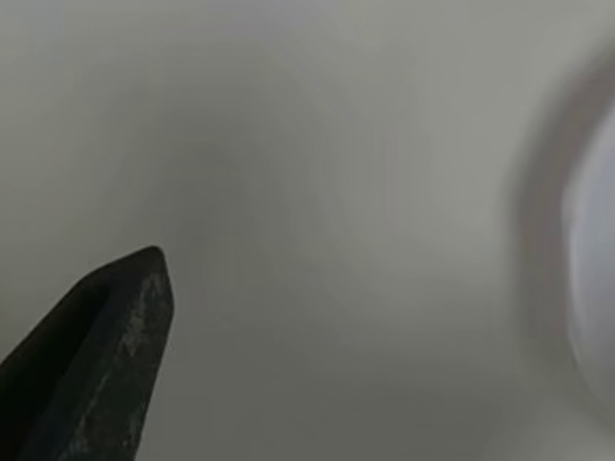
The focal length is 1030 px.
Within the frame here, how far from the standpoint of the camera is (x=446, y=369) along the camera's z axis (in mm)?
250

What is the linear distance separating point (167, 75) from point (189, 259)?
1.85 inches

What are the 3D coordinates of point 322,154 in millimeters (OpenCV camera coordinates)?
(5, -18, 251)

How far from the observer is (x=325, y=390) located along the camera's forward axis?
26.5cm

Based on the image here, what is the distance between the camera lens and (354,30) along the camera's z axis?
241 millimetres

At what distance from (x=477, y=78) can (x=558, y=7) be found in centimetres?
2.4

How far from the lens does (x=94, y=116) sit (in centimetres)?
27.5

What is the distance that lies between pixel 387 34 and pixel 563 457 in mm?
109

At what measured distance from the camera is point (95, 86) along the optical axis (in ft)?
0.90

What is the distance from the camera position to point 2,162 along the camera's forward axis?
0.951 ft

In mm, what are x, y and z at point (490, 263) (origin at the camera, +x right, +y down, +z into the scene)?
(44, 8, 239)

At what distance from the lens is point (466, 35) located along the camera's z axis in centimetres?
23.0

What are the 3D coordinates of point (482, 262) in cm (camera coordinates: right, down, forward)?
(4.2, 0.8, 24.0)

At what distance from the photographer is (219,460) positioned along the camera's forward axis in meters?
0.28

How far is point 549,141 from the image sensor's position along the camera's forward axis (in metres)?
0.23
